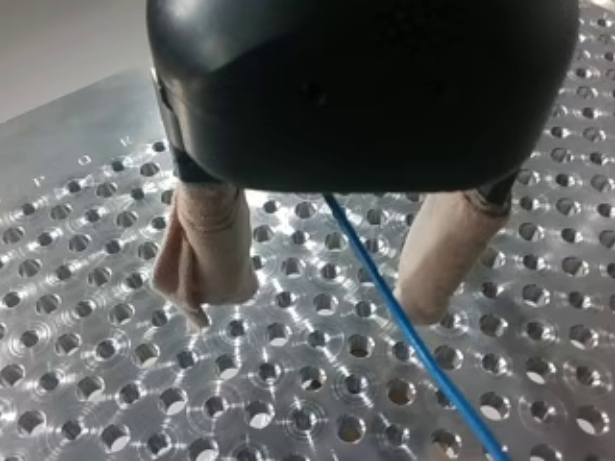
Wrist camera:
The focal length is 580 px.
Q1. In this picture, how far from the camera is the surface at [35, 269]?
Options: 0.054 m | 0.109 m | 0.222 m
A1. 0.222 m

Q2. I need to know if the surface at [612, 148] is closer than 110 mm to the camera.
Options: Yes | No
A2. No

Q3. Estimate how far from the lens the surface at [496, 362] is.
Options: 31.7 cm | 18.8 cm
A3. 18.8 cm

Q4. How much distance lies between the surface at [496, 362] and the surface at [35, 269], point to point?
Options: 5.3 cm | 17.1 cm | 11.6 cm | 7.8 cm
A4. 17.1 cm

